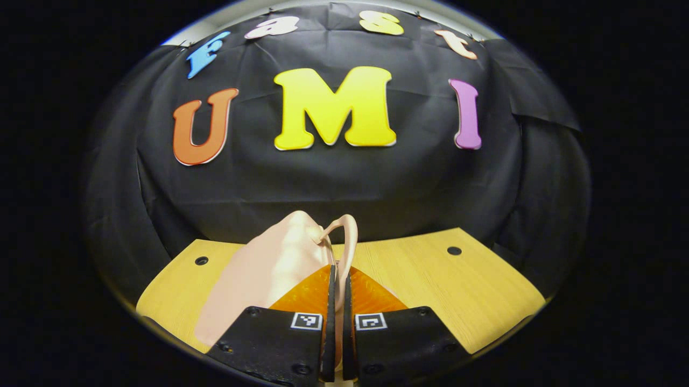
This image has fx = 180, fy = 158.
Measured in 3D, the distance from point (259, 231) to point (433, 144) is 63 cm.
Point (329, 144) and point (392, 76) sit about 32 cm from each other.
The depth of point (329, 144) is 44 cm.
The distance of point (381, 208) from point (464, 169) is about 36 cm.
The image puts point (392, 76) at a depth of 38 cm.
